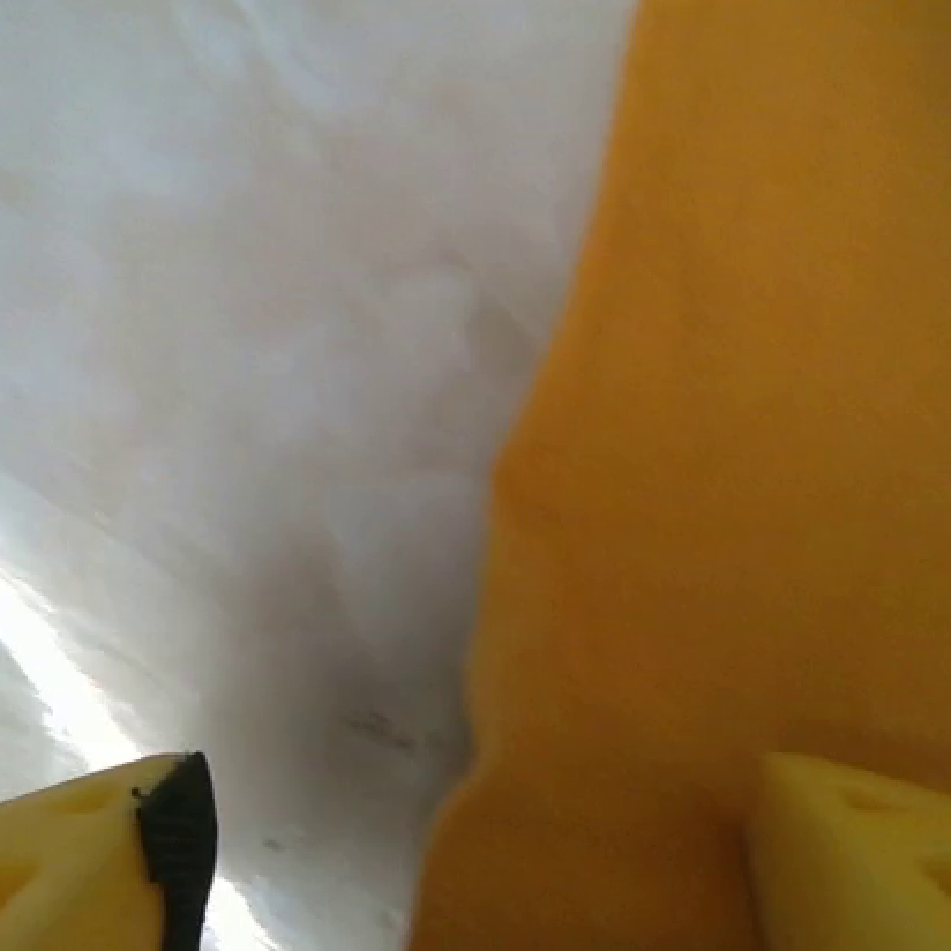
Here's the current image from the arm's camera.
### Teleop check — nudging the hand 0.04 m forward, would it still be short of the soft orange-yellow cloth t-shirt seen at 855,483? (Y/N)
N

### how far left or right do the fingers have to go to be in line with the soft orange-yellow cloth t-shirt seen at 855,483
right 4.3 cm

